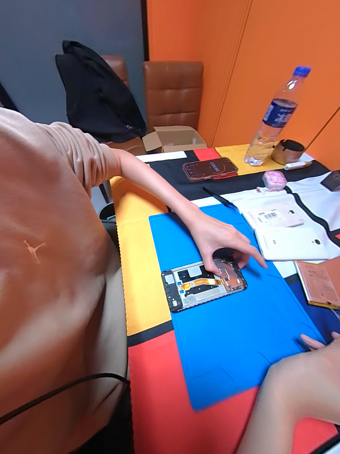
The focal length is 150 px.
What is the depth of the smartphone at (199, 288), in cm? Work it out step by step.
Opposite edges: (165, 293), (239, 269)
Real size across the view: about 14.4 cm
Apparent size = sqrt((239 - 165)^2 + (293 - 269)^2) = 78 px
Depth = focal length * real size / apparent size = 150 * 14.4 / 78 = 27.7 cm
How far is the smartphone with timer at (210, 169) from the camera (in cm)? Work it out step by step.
Opposite edges: (184, 173), (236, 166)
Real size across the view: about 16.5 cm
Apparent size = sqrt((236 - 184)^2 + (173 - 166)^2) = 52 px
Depth = focal length * real size / apparent size = 150 * 16.5 / 52 = 47.6 cm
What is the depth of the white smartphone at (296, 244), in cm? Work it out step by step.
Opposite edges: (258, 245), (323, 244)
Real size across the view: about 14.4 cm
Apparent size = sqrt((323 - 258)^2 + (245 - 244)^2) = 65 px
Depth = focal length * real size / apparent size = 150 * 14.4 / 65 = 33.2 cm
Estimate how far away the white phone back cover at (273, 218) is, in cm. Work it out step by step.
Opposite edges: (245, 219), (298, 214)
Real size across the view: about 13.3 cm
Apparent size = sqrt((298 - 245)^2 + (219 - 214)^2) = 53 px
Depth = focal length * real size / apparent size = 150 * 13.3 / 53 = 37.6 cm
